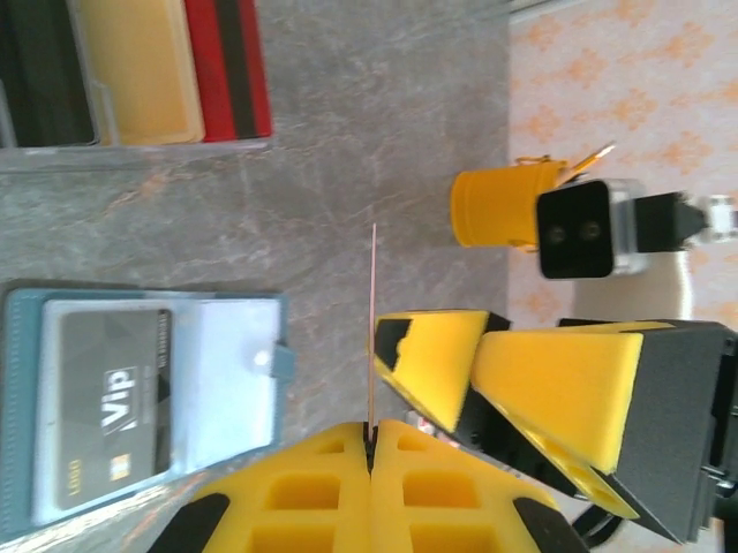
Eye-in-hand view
From the camera, how far is the grey VIP card at (110,406)? Roughly is fine. Tell me briefly. -> Roughly 21 centimeters from the viewpoint.
Which one's nearer, the point at (321,212) or the point at (411,339)? Tell me briefly. -> The point at (411,339), I think.
Quick check: how far is the point at (82,409) from the point at (148,515)? Roughly is fine. Tell me briefly. -> Somewhere around 8 centimeters.
The point at (309,297) or the point at (95,322): which one is farther away from the camera? Tell me briefly. -> That would be the point at (309,297).
Measure the straight-line distance from the grey VIP card at (110,406) to the point at (234,393). Roughly is fine. Tell me briefly. -> 7 centimeters
From the camera, how far is the point at (234,393)? Roughly is fine. Tell me briefly. -> The depth is 27 centimeters.
Guess how far the point at (82,409) is from the lens. Roughly is fine. Tell me briefly. -> That's 20 centimeters.
